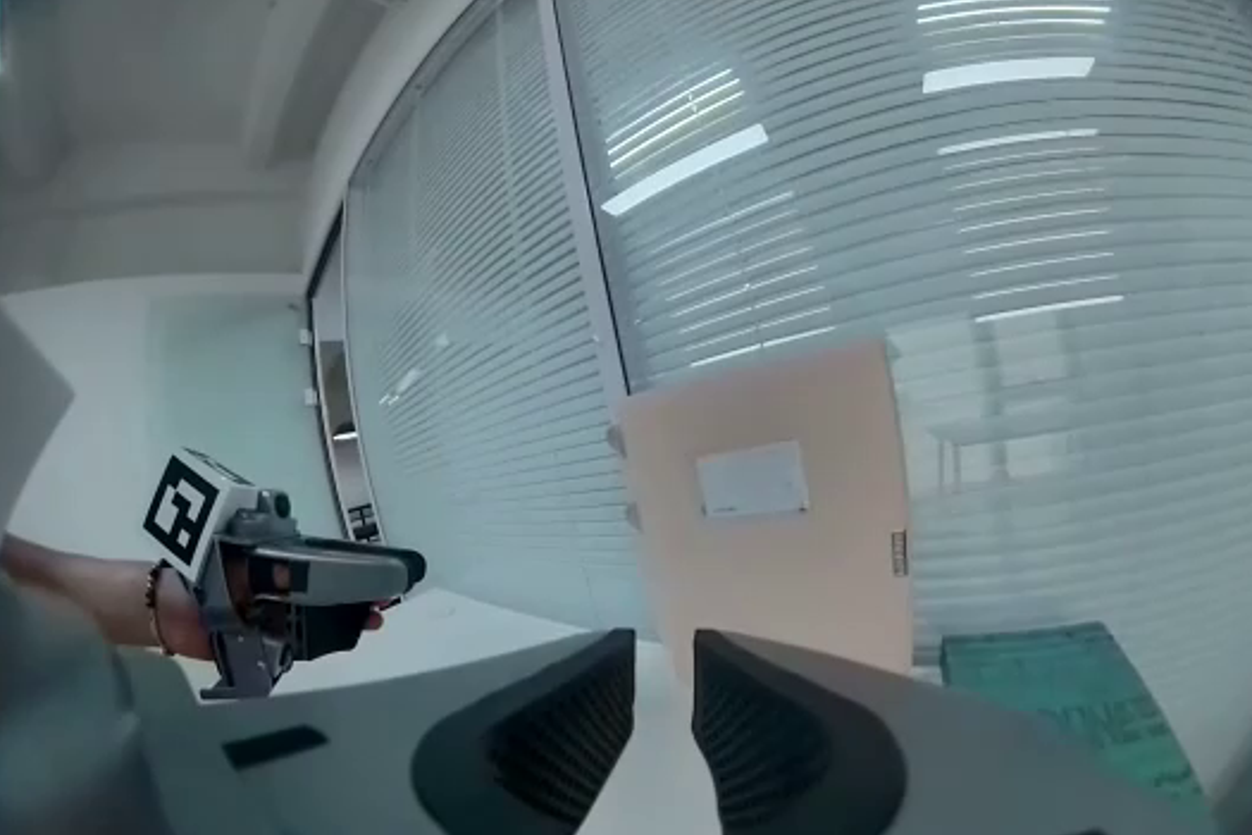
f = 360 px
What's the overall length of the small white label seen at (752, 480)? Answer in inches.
3.4 inches or so.

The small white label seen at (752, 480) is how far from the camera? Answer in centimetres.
Maybe 28.0 centimetres.

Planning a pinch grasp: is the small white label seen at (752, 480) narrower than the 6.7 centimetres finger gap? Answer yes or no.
yes

